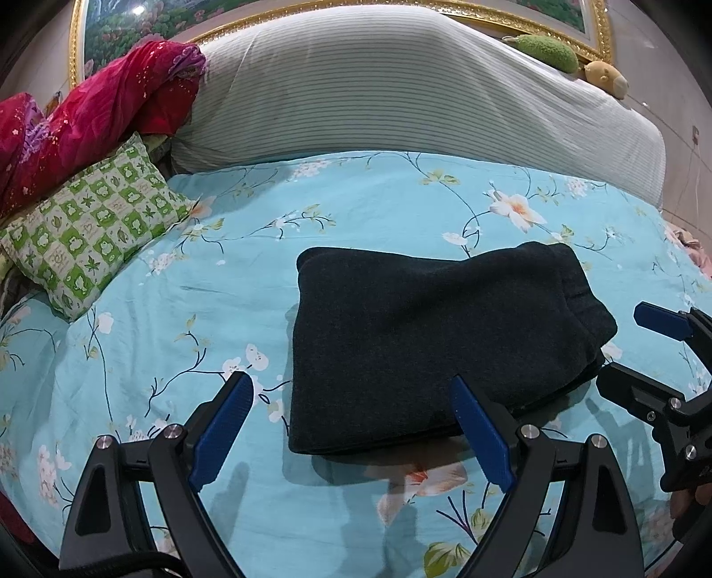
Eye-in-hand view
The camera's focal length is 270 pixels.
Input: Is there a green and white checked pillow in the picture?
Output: Yes, on the left.
Input: What depth would a depth sensor at the camera report for the large striped grey bolster at 400,85? Use cm. A rough figure will do. Leave out the unit.
Output: 40
Input: closer one? the surface at 446,278 / the surface at 116,282
Output: surface at 446,278
Input: Quick one: depth of the surface at 391,510? Use cm. A rough figure will do. Leave out the unit.
Output: 13
Input: Any idea how far the large striped grey bolster at 400,85 is from the turquoise floral bedsheet at 248,275? Use cm. A rough figure will do. Leave out the unit.
Output: 44
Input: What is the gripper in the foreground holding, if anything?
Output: It does not appear to be holding anything; its jaws are open.
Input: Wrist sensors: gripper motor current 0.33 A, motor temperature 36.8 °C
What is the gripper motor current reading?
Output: 0.33 A
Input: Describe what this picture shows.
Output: A folded dark cloth item lies on a light blue floral bedsheet, with open gripper jaws in front of it, a checked pillow to the left and a pale striped covering behind.
